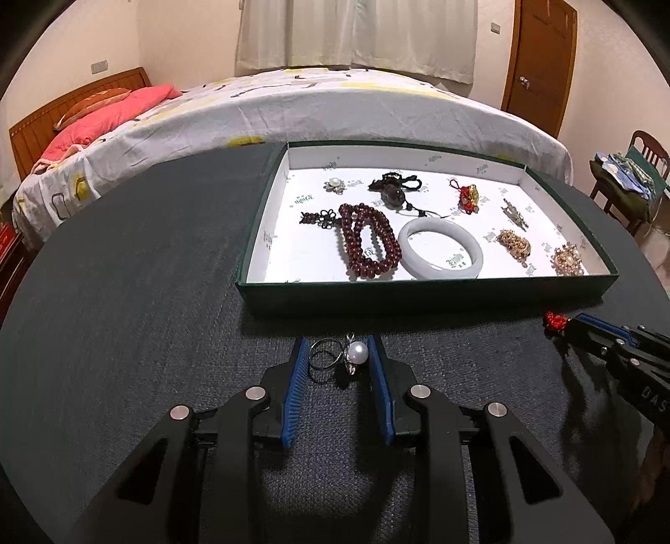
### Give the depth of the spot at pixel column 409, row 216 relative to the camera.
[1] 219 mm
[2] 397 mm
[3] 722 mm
[1]

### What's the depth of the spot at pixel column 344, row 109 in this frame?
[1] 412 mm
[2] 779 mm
[1]

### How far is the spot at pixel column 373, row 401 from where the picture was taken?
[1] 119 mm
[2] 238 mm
[1]

